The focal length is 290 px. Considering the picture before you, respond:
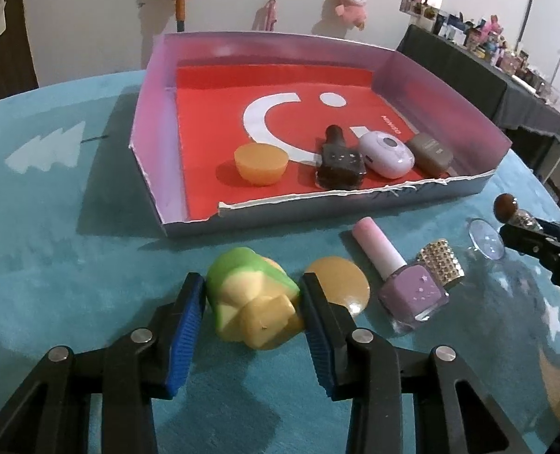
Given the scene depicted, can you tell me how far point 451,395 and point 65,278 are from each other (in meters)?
0.187

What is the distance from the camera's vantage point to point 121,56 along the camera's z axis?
91.6 centimetres

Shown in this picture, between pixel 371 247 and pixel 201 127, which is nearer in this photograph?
pixel 371 247

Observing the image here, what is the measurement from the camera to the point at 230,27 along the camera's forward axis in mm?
978

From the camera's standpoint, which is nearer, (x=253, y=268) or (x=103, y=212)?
(x=253, y=268)

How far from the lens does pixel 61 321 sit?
0.383 feet

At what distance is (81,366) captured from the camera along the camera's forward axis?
60 millimetres

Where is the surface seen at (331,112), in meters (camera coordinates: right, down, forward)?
(0.060, -0.126, 0.298)

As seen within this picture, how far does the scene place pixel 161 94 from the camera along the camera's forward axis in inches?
8.59

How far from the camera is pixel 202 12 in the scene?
887 millimetres

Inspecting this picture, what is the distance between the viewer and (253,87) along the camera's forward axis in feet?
0.990

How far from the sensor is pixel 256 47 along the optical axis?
280 mm

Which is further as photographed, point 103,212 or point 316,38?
point 316,38

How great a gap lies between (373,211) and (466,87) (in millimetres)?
1205

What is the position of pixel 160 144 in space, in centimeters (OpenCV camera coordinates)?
(-8.4, -5.8, 18.4)

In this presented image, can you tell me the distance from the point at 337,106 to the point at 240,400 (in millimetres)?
304

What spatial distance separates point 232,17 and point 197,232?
117.7cm

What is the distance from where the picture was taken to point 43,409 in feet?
0.126

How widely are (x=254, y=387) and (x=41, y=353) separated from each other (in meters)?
0.115

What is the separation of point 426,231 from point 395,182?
0.053m

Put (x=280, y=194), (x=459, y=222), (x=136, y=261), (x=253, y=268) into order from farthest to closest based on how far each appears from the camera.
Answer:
(x=459, y=222) > (x=280, y=194) > (x=136, y=261) > (x=253, y=268)

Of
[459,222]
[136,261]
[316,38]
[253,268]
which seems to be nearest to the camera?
[253,268]

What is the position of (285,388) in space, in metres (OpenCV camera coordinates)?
(0.004, 0.079, 0.124)
